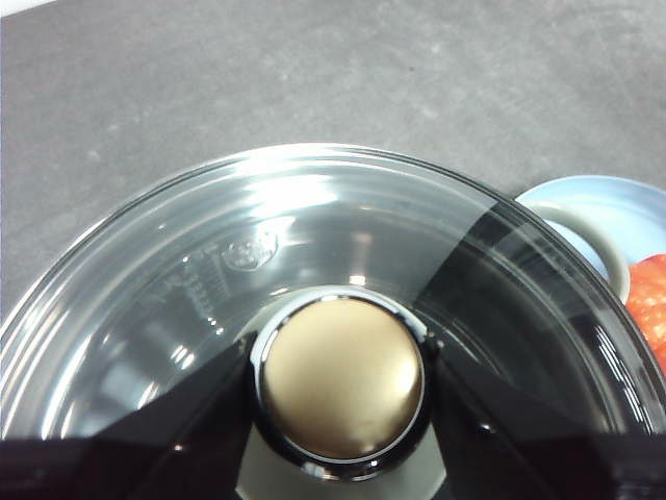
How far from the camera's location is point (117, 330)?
192 millimetres

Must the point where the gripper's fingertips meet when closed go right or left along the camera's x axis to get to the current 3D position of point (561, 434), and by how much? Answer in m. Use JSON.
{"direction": "right", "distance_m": 0.036}

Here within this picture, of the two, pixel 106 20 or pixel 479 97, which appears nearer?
pixel 479 97

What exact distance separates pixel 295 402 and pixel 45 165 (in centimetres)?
38.5

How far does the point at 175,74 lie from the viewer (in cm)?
44.7

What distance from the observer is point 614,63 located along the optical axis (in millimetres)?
472

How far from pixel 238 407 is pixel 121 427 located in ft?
0.112

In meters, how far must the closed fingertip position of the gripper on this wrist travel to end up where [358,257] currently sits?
0.079

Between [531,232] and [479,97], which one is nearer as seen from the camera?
[531,232]

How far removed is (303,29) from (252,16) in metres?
0.057

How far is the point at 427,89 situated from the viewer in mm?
448

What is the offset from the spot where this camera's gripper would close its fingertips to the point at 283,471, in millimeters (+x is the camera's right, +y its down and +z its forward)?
(-13, 25, -22)

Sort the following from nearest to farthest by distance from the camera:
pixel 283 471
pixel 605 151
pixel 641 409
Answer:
pixel 283 471 → pixel 641 409 → pixel 605 151

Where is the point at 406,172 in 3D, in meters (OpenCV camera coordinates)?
(0.028, -0.034, 0.203)

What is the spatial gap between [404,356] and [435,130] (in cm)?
34.8

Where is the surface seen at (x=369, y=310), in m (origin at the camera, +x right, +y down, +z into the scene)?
(0.007, 0.014, 0.111)

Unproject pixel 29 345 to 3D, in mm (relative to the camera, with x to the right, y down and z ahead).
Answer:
(-113, 34, 173)

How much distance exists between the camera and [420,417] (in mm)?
103

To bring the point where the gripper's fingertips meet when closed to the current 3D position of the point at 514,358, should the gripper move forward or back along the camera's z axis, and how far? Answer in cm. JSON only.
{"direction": "forward", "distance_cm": 5.6}

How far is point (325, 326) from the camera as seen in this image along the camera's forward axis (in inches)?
4.28

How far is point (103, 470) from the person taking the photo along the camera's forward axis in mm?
63

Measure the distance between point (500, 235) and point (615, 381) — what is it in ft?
0.219

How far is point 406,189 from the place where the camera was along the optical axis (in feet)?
0.666

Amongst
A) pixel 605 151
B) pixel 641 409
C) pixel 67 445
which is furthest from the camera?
pixel 605 151

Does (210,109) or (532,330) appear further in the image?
(210,109)

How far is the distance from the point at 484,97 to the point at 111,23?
380 mm

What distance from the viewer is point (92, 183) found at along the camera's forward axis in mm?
381
